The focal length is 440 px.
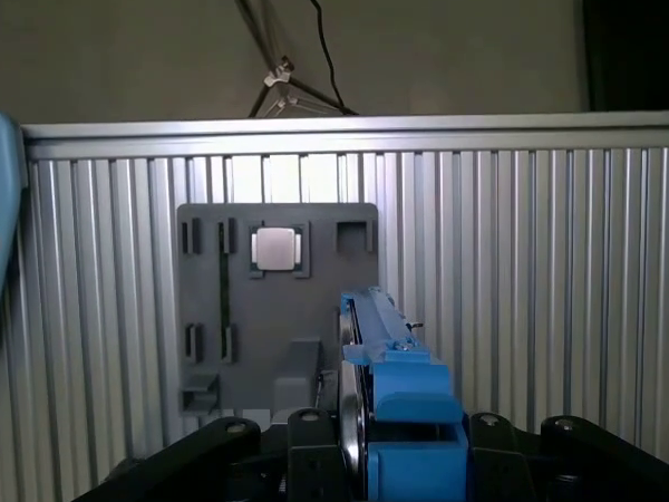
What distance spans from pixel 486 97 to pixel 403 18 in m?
0.33

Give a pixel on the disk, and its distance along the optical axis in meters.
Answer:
[349, 402], 0.110 meters

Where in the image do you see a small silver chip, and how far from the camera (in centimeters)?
(277, 249), 43.7 centimeters

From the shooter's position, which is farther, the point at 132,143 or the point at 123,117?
the point at 123,117

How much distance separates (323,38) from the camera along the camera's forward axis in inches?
48.17

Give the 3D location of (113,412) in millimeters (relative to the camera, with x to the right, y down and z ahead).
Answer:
(-237, 173, 468)

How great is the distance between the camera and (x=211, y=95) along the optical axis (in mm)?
1239

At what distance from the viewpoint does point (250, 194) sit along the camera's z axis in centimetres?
45.5

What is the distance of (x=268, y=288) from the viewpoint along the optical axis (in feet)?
1.49

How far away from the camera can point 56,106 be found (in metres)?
1.25

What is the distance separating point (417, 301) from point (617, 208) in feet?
0.77

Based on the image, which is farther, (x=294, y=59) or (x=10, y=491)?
(x=294, y=59)

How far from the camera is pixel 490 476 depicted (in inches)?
3.06

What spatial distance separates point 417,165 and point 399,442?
0.39 meters

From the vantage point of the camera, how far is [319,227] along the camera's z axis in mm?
448

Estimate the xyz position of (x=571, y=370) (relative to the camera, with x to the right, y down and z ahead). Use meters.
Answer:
(0.257, 0.130, 0.465)

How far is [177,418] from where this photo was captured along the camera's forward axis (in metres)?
0.47

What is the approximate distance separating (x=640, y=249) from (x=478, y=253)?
0.575 feet

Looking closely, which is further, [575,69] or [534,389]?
[575,69]
